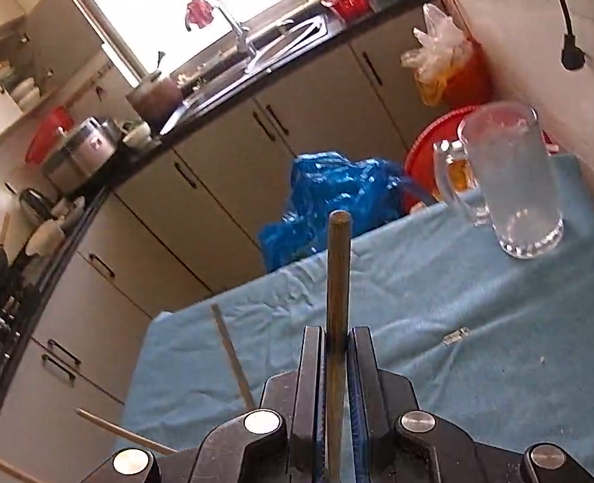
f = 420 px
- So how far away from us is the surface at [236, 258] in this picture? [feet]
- Its depth is about 6 feet.
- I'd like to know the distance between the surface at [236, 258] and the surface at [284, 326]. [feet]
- I'd say 4 feet.
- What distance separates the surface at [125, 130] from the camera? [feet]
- Roughly 6 feet.
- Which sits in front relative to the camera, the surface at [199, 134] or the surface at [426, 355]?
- The surface at [426, 355] is nearer.
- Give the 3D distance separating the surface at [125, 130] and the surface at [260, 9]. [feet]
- 3 feet
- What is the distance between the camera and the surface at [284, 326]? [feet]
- Maybe 2 feet.
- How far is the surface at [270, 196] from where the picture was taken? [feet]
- Depth: 5 feet.
